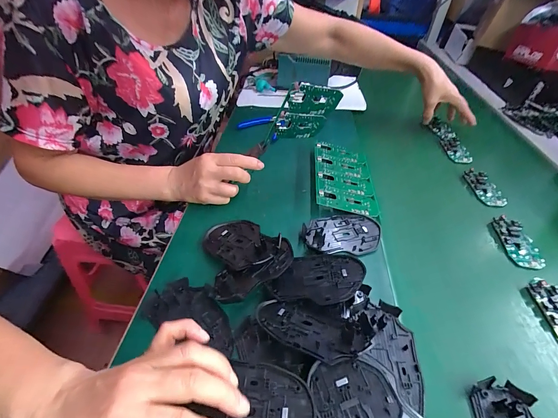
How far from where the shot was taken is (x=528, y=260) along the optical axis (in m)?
0.392

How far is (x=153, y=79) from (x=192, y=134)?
0.130 metres

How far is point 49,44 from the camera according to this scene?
0.346m

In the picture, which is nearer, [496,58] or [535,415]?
[535,415]

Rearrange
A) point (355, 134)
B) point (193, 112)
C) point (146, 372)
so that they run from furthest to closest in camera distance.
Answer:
point (355, 134) → point (193, 112) → point (146, 372)

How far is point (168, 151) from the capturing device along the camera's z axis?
0.529 m

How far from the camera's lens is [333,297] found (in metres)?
0.311

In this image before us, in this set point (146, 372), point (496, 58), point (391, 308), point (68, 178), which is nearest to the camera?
point (146, 372)

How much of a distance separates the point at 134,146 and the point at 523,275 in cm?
63.2

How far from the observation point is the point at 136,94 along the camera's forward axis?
1.371ft

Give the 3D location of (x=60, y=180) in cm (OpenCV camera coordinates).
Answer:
(-33.0, -4.4, 42.5)

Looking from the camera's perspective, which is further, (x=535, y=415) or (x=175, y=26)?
(x=175, y=26)

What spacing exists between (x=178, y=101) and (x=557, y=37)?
0.864 meters

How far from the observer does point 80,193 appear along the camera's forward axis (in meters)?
0.449

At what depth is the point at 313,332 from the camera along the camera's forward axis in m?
0.280

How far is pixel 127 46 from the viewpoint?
0.382m

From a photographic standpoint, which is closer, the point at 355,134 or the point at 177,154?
the point at 177,154

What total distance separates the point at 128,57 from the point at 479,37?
1075 millimetres

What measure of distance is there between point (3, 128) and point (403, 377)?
563 millimetres

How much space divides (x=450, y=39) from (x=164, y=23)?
3.820 ft

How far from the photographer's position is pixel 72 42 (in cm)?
35.9

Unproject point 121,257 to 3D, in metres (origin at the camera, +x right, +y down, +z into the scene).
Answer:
(-0.380, 0.118, 0.677)

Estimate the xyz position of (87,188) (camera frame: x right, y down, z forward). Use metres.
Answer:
(-0.299, -0.032, 0.438)
